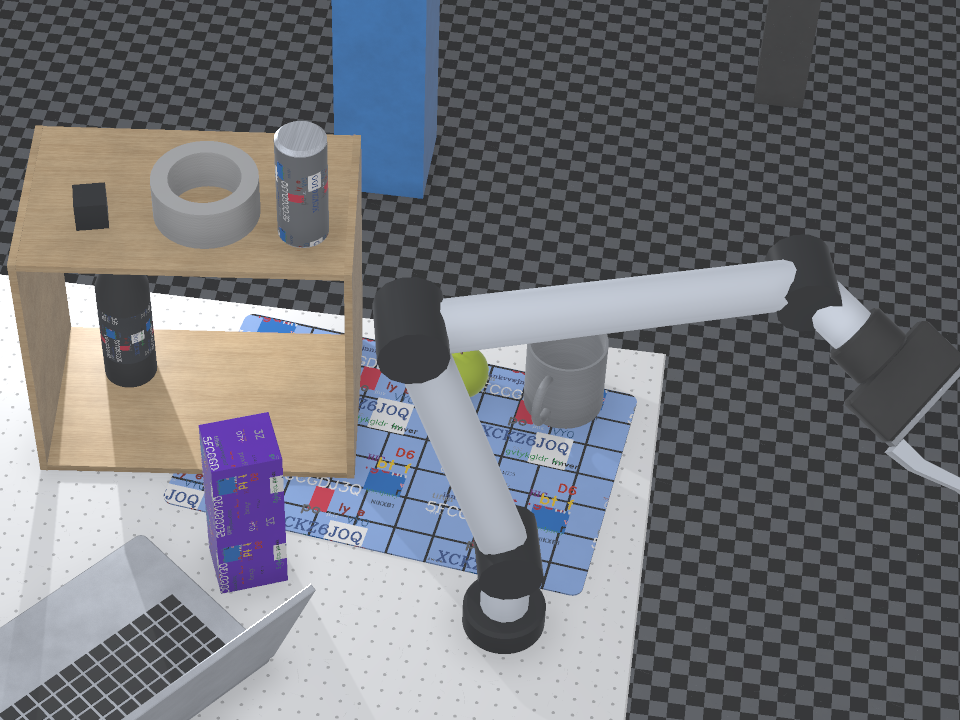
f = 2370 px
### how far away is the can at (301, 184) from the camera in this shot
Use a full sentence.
The z-distance from the camera to the can at (301, 184) is 236 centimetres.

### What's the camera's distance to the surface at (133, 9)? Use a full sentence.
From the lens, the surface at (133, 9) is about 440 centimetres away.

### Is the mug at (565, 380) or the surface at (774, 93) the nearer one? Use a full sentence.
Comparing the mug at (565, 380) with the surface at (774, 93), the nearer to the camera is the mug at (565, 380).

